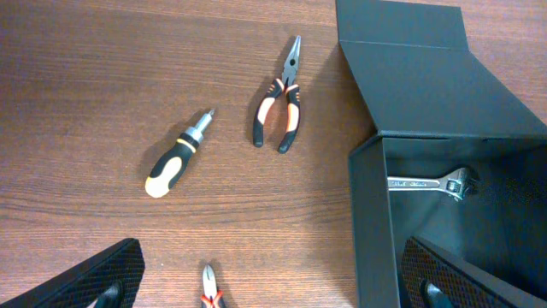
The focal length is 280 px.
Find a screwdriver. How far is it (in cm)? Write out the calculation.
Pixel: (167, 170)
Endpoints: (149, 194), (214, 111)
Apparent size = sqrt((214 - 149)^2 + (194 - 111)^2) = 105 px
Actual size: about 11.9 cm
Distance from the camera = focal length * actual size / apparent size = 280 * 11.9 / 105 = 31.7 cm
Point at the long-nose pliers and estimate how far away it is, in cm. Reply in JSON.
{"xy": [284, 85], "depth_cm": 35.0}
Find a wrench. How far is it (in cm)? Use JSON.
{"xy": [456, 184], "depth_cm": 34.9}
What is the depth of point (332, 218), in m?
0.328
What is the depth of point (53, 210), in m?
0.296
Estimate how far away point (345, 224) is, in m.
0.329
